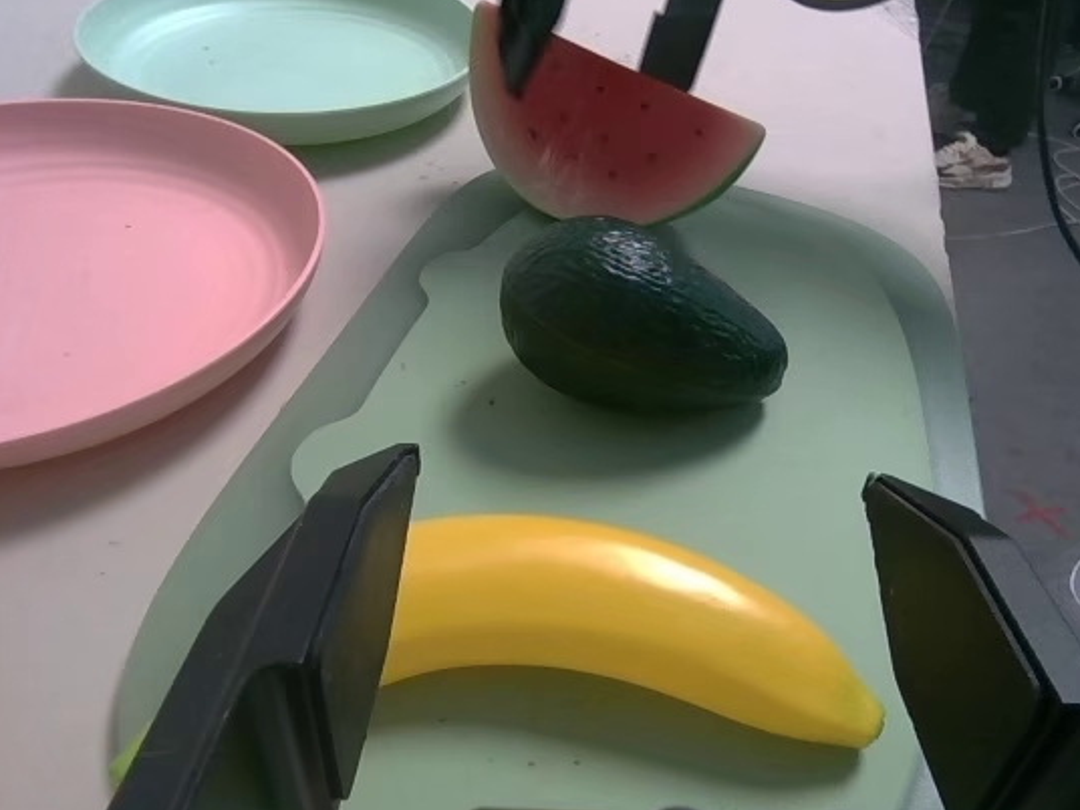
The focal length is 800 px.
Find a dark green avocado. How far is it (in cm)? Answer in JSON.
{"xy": [613, 317], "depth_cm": 22.9}
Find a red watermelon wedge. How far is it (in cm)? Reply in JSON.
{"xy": [601, 140], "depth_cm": 31.0}
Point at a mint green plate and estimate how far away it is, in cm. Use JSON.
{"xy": [301, 51], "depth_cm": 42.9}
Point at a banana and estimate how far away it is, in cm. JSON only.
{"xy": [551, 593], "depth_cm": 18.1}
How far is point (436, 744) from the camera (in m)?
0.184
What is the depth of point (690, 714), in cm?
19.2
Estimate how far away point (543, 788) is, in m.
0.178
